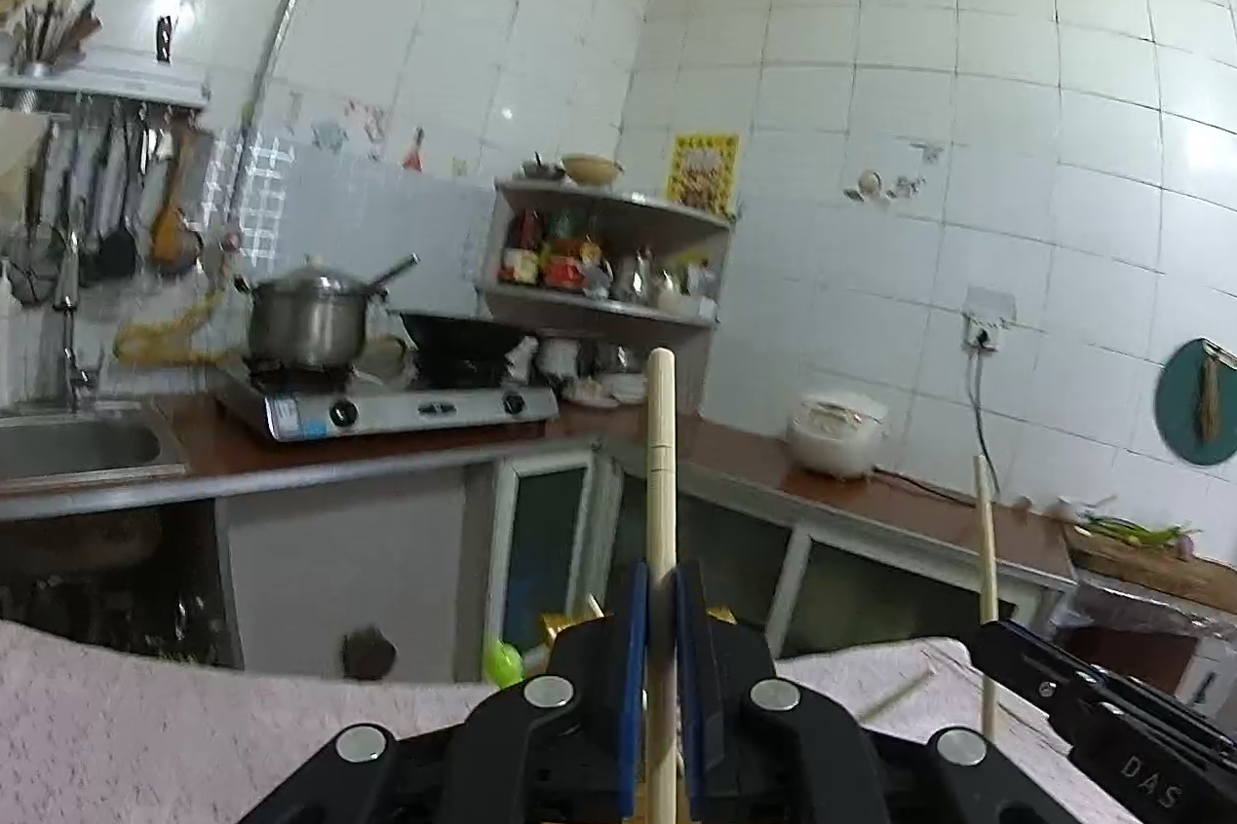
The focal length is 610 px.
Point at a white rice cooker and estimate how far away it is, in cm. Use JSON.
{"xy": [834, 427], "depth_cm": 135.1}
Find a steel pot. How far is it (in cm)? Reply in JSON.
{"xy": [309, 317], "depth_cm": 92.6}
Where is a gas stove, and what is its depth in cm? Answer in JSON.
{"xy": [326, 404], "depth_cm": 89.0}
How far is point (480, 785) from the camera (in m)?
0.060
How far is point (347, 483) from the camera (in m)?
0.948
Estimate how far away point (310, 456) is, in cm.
84.6
